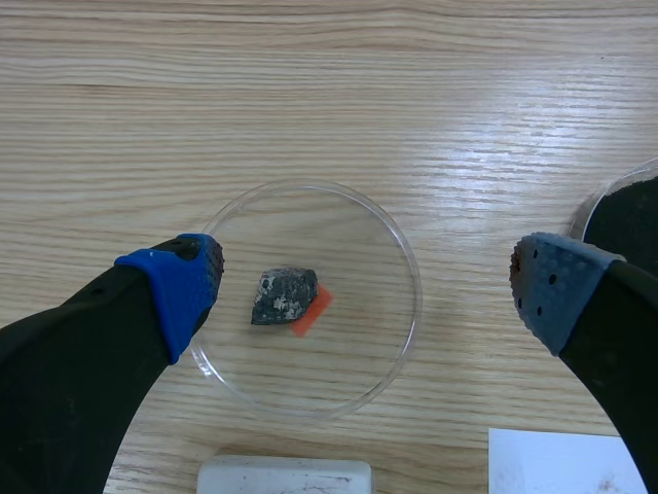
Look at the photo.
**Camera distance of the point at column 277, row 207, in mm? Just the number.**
171

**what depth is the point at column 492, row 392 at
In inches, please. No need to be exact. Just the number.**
6

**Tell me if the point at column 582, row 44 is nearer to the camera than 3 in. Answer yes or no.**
No.

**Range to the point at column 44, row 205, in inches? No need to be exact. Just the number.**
7

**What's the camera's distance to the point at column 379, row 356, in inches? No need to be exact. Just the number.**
6

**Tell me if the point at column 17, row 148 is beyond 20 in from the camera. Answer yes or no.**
No.

